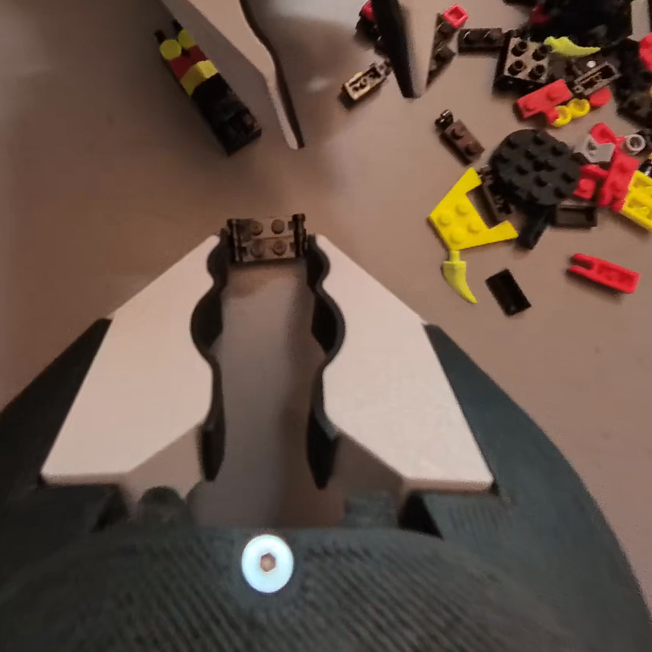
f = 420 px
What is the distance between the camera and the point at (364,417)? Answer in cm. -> 7.6
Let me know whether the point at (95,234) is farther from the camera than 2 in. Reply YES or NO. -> YES
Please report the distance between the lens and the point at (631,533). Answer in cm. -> 17.7
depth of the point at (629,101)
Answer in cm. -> 17.2
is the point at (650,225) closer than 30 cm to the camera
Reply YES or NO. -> YES
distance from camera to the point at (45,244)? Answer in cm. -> 14.4
